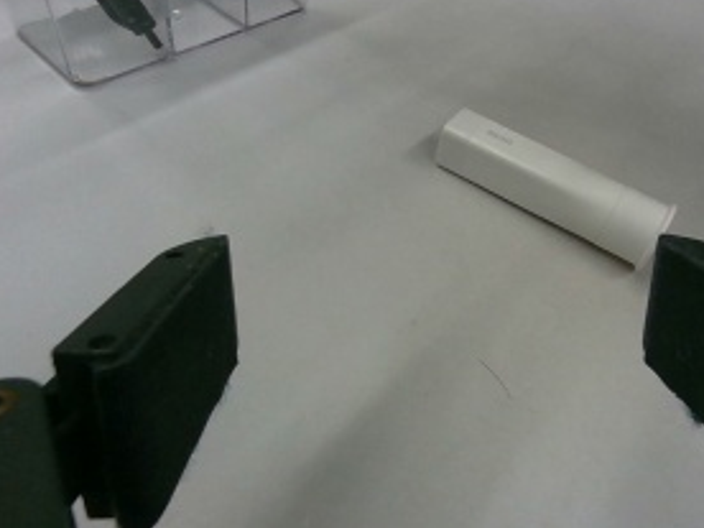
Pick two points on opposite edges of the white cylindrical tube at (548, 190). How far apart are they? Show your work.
Actual size ≈ 2.5 cm
Opposite edges: (537, 215), (565, 155)
Size in pixels = √((565 - 537)² + (215 - 155)²) = 66 px
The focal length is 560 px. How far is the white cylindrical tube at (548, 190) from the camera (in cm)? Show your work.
Distance from the camera = focal length × actual size / size in pixels = 560 × 2.5 / 66 = 21.2 cm
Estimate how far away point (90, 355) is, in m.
0.062
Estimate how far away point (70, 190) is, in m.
0.190
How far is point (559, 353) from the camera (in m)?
0.177
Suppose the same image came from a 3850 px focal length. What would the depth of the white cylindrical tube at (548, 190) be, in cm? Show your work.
Distance from the camera = focal length × actual size / size in pixels = 3850 × 2.5 / 66 = 145.8 cm
